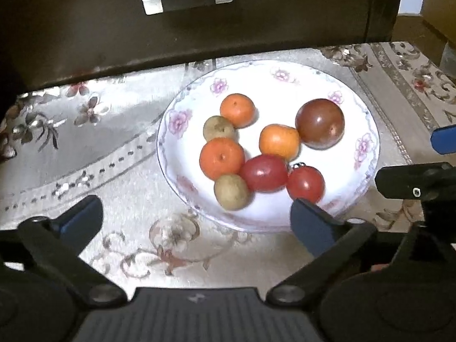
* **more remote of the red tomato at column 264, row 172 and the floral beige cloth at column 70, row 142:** The floral beige cloth.
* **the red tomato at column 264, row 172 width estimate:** 0.04 metres.
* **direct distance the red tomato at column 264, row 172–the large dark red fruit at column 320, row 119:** 0.06 metres.
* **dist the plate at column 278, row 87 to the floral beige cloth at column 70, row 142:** 0.22 metres.
